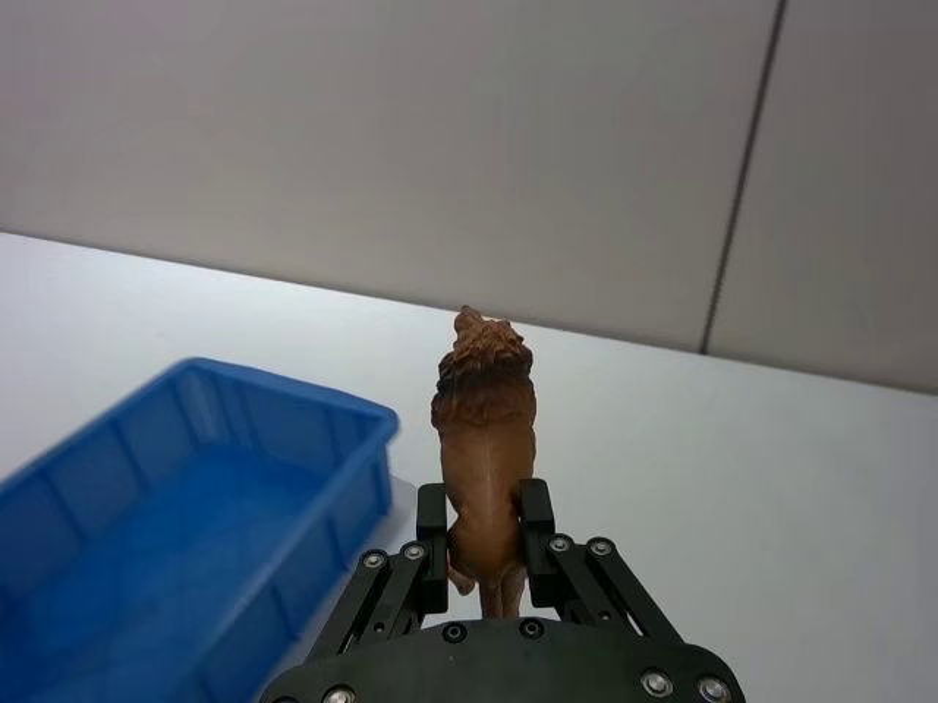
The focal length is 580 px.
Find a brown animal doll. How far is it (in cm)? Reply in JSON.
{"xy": [484, 410], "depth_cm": 16.9}
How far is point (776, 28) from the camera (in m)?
0.382
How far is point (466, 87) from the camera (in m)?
0.482
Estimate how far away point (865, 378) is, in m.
0.475
